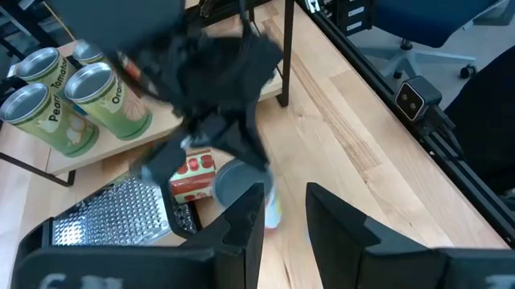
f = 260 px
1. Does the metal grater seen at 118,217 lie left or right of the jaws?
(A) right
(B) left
(B) left
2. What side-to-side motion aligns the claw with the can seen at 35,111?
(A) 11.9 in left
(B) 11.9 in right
(A) 11.9 in left
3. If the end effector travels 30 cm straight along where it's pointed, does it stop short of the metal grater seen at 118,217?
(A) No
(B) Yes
(A) No
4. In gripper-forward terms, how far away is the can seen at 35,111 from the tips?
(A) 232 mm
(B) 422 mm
(A) 232 mm
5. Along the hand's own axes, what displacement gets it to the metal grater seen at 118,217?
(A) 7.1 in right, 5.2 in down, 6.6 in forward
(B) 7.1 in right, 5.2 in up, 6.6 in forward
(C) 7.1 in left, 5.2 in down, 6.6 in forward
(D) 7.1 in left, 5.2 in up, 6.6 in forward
(C) 7.1 in left, 5.2 in down, 6.6 in forward
